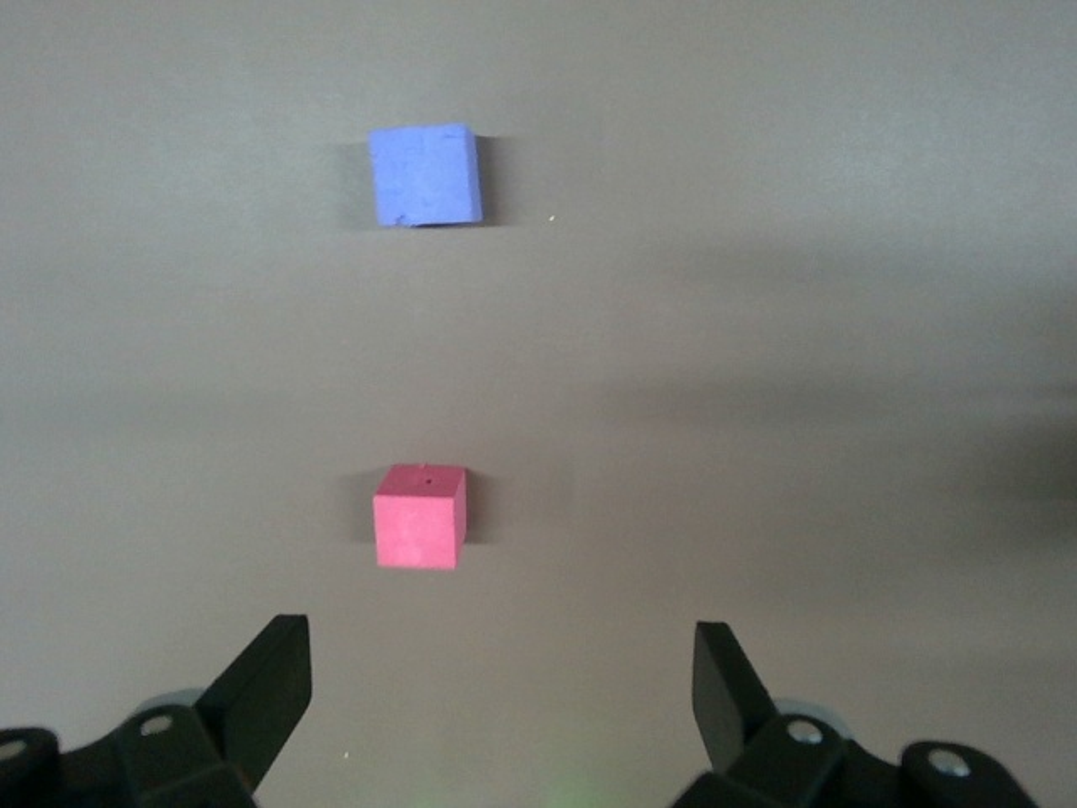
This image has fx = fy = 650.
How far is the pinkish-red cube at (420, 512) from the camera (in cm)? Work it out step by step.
True span ≈ 8.0 cm
Opposite edges: (420, 465), (420, 568)
Span in the image = 568 - 465 = 103 px
Depth = focal length × true span / span in the image = 650 × 8.0 / 103 = 50.5 cm
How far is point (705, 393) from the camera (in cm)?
50.8
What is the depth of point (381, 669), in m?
0.593
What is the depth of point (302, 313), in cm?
49.8
